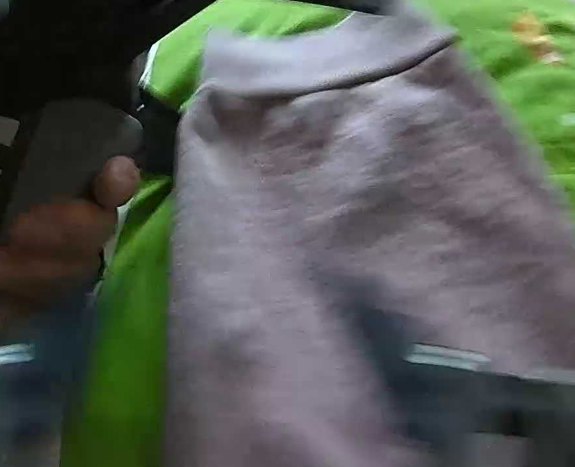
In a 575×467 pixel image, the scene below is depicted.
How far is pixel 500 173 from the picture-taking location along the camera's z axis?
167 millimetres

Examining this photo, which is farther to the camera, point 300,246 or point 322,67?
point 322,67

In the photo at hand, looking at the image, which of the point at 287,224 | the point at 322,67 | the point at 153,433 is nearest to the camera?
the point at 153,433

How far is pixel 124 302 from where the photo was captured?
166 mm

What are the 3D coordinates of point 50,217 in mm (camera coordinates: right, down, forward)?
(-71, -3, 108)

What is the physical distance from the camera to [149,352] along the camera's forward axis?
0.500 feet

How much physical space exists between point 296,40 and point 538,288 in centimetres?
18.6

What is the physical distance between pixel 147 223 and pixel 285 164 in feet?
0.236

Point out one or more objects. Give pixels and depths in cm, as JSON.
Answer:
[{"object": "pants", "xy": [349, 265], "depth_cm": 15.8}]

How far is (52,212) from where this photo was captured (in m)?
0.109

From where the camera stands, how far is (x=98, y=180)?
121 mm

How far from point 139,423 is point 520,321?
6.07 inches

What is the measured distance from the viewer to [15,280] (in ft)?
0.335

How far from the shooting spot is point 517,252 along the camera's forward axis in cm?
15.5

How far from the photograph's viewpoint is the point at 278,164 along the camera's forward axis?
7.11 inches

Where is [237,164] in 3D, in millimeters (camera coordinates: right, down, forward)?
(-22, -31, 180)

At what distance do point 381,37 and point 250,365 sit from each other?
178 mm

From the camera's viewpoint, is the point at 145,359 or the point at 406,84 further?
the point at 406,84
